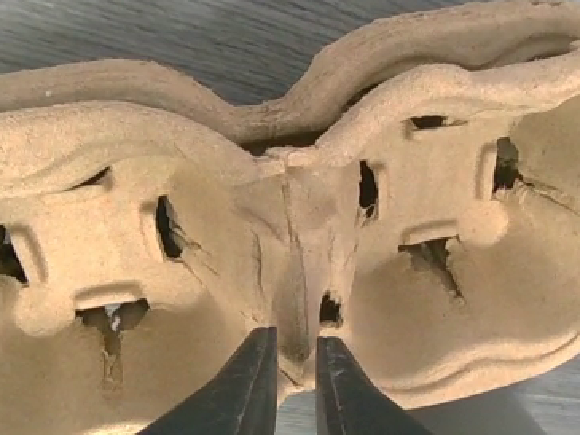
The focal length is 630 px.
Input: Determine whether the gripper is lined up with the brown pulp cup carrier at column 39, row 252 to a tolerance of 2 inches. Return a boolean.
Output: False
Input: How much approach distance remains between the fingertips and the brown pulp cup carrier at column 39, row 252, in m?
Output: Along where the gripper points, the separation between its tips and the brown pulp cup carrier at column 39, row 252 is 0.031 meters.
